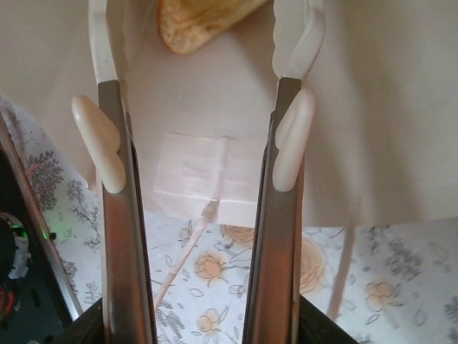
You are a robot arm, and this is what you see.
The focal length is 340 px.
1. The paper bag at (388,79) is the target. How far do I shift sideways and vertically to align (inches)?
Correction is 4.5 inches right and 1.7 inches up.
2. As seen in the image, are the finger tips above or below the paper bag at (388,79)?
In the image, the finger tips are below the paper bag at (388,79).
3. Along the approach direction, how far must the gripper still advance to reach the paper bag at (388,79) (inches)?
About 5.4 inches along the axis.
